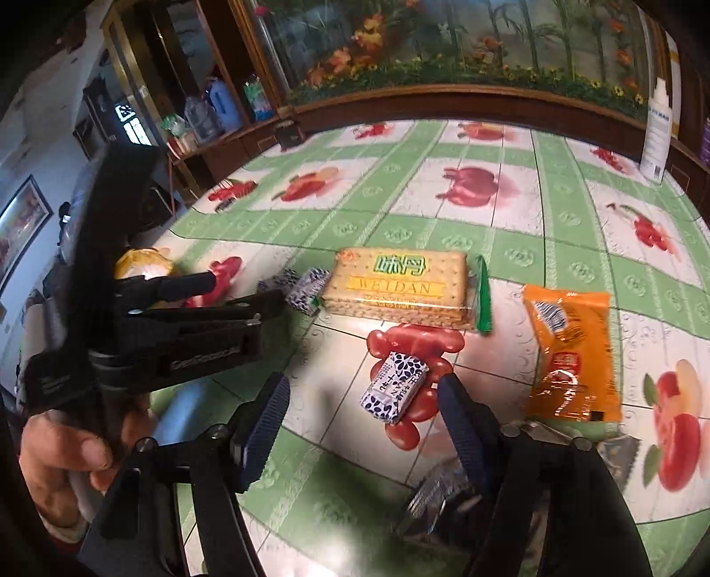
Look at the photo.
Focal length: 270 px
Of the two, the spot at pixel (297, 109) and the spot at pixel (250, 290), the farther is the spot at pixel (297, 109).
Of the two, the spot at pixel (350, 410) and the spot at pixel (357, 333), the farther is the spot at pixel (357, 333).
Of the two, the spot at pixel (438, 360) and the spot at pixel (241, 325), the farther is the spot at pixel (438, 360).
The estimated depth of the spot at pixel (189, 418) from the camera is fifteen centimetres.
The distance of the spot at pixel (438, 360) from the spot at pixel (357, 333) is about five centimetres.
